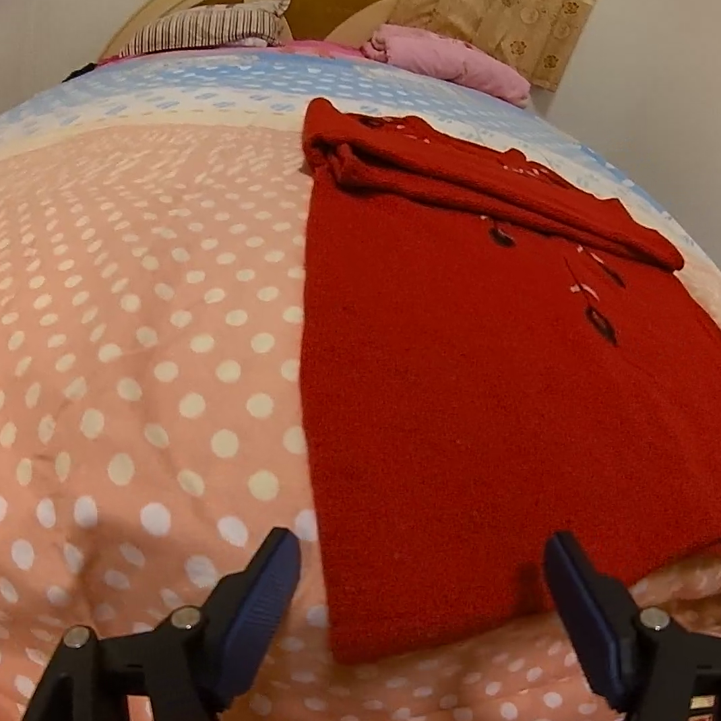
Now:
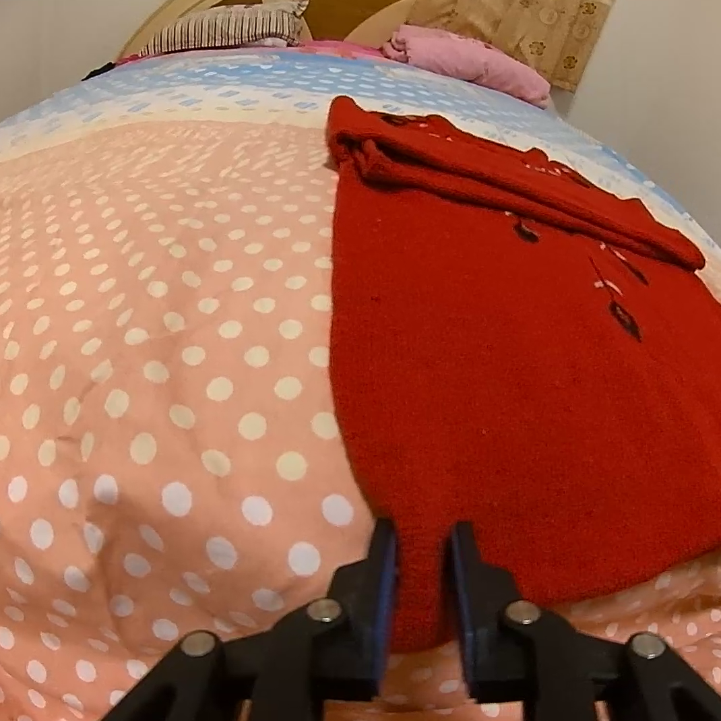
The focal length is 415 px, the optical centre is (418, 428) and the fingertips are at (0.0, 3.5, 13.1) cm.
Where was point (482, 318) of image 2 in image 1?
[455, 326]
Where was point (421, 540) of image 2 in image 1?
[393, 553]
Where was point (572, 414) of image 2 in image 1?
[547, 422]
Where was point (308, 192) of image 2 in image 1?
[282, 198]
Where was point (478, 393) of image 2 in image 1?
[451, 404]
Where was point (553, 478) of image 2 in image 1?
[529, 487]
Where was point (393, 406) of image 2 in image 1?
[364, 420]
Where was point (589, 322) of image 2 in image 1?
[564, 327]
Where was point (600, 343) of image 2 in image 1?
[575, 349]
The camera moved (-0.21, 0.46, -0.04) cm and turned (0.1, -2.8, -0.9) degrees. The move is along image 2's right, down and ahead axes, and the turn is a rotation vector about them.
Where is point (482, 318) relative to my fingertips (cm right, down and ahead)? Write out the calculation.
Same point in image 1: (455, 326)
Lens distortion: small
Without the rotation = (455, 326) rotated by (-0.1, 2.8, 0.9) degrees = (477, 327)
Disparity in y = 327 - 318 = 9 px, too small to triangulate
Estimated depth ≈ 17.3 cm
Right of the camera ≈ 2.8 cm
Down from the camera ≈ -4.7 cm
Offset = (right, down, depth) - fingertips = (2.8, -4.7, 17.3) - (0.0, 3.5, 13.1) = (2.8, -8.2, 4.2) cm
If I closed now, would that point be between the fingertips? no
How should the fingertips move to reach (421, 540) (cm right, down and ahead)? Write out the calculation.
Same point in image 1: (393, 553)
Lens distortion: too large to triangulate
Estimated depth ≈ 11.4 cm
Right of the camera = (x - centre x) · depth / focal length = (421 - 418) · 11.4 / 415 = 0.1 cm
Down from the camera = (y - centre y) · depth / focal length = (540 - 428) · 11.4 / 415 = 3.1 cm
Offset = (right, down, depth) - fingertips = (0.1, 3.1, 11.4) - (0.0, 3.5, 13.1) = (0.1, -0.4, -1.7) cm
If I closed now, would that point be between the fingertips? yes
